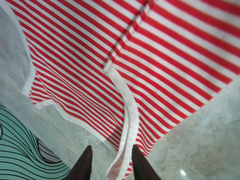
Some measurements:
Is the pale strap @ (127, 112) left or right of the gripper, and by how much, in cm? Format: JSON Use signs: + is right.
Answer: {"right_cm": 2.4}
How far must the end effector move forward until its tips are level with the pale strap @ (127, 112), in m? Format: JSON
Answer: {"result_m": 0.059}
